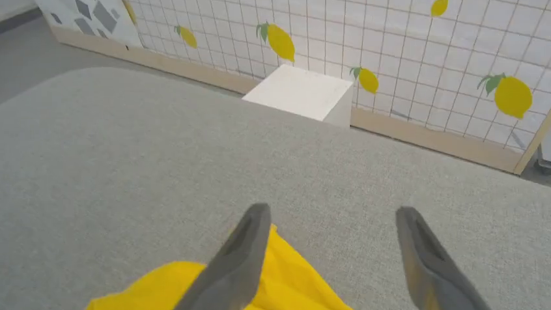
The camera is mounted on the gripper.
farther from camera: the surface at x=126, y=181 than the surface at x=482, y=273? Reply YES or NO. YES
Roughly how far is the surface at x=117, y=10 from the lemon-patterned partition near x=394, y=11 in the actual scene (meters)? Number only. 0.940
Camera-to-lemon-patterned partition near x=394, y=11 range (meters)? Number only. 0.700
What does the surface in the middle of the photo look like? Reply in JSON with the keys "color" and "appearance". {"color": "grey", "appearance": "flat and plain"}
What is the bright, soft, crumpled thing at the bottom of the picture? It is a piece of yellow cloth.
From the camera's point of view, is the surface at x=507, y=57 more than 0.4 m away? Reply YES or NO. YES
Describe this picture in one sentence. A gripper's two dark fingers are held over a yellow cloth on a grey surface, with a white block and a lemon-patterned backdrop behind.
